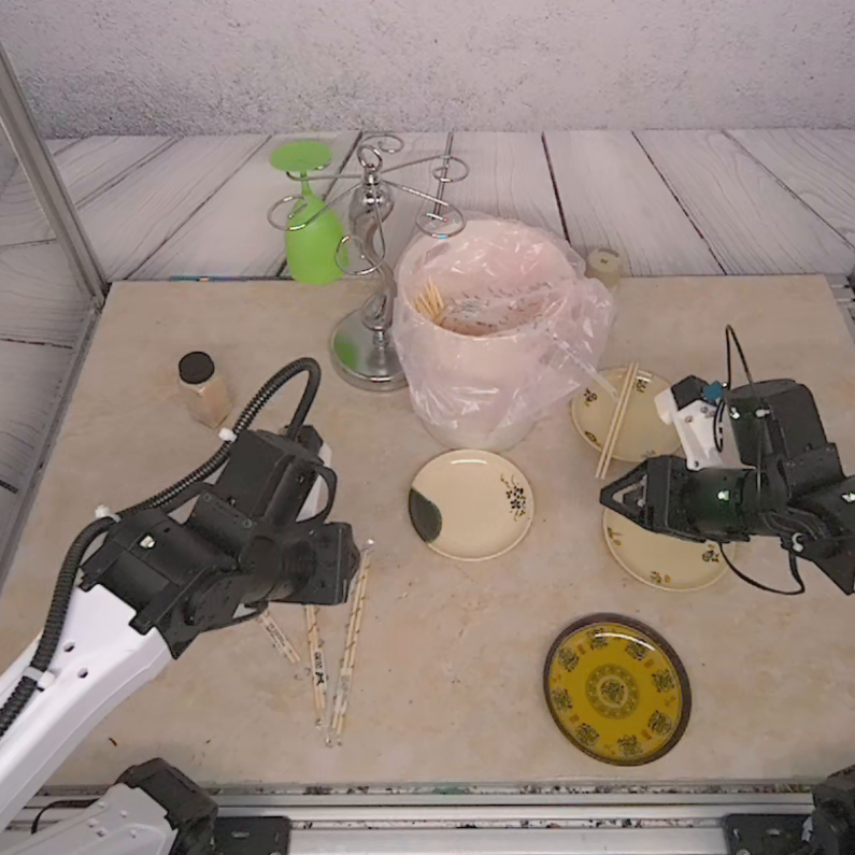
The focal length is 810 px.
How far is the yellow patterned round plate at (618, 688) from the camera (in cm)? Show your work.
Opposite edges: (567, 739), (668, 638)
Actual span ≈ 15.1 cm
Span in the image = √((668 - 567)² + (739 - 638)²) = 143 px
Distance = focal length × actual span / span in the image = 810 × 15.1 / 143 = 85.5 cm
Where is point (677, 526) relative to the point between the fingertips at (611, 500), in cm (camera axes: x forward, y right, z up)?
-10.2, 3.5, -0.2
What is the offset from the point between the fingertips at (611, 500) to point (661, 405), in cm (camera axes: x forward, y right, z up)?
-2.8, 4.2, 9.6
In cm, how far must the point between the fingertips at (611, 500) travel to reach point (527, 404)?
13.9
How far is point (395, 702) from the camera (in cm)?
84.2
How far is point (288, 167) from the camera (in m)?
0.976
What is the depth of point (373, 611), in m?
0.907
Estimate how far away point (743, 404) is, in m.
0.644
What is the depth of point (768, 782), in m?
0.812
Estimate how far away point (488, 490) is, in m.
0.995
